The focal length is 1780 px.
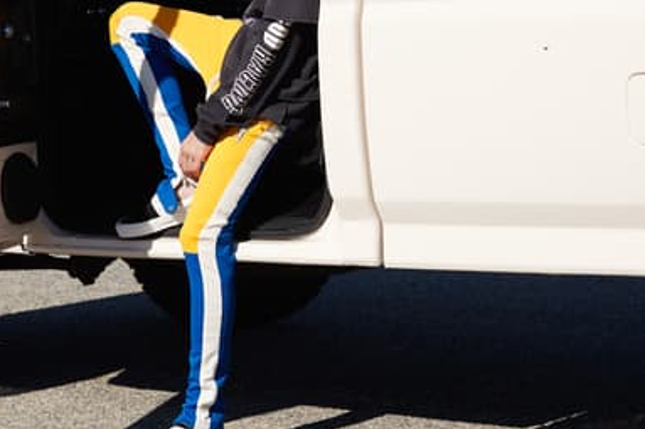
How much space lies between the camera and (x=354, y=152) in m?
4.68

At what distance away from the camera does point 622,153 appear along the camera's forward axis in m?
4.33

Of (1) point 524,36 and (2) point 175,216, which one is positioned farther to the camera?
(2) point 175,216

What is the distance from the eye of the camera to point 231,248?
5.00 meters

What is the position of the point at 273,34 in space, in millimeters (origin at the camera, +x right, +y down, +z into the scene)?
(-130, -480, 4716)

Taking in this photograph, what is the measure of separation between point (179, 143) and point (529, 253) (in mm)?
1221

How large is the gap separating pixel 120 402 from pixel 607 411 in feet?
5.02

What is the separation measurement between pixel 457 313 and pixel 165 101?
2086 millimetres

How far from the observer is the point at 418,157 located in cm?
459

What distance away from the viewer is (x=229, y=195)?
194 inches

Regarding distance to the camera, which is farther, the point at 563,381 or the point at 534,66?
the point at 563,381

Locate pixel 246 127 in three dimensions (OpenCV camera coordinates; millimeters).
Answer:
(-209, -242, 4893)

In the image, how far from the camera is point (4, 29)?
5.22m

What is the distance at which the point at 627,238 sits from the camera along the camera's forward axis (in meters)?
4.44

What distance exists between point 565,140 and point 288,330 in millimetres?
2563

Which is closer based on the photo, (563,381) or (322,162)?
(322,162)

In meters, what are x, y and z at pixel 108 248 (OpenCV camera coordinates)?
(-0.65, 0.10, 5.35)

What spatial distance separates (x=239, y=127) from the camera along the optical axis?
4904 mm

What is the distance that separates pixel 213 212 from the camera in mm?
4932

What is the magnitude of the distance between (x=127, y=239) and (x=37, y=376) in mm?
952

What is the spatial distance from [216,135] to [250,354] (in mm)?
1625
